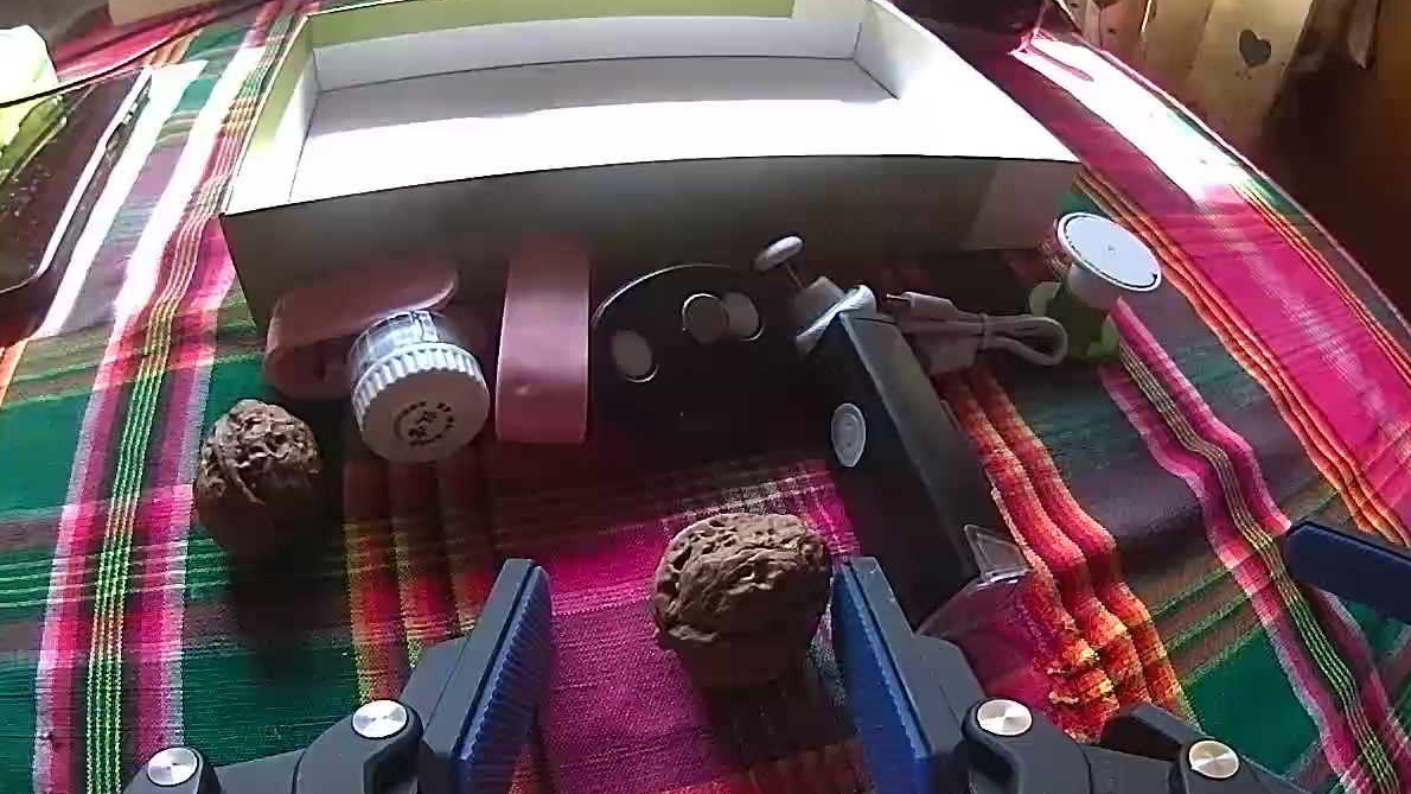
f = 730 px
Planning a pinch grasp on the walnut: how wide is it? 28 millimeters
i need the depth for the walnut 105 millimeters
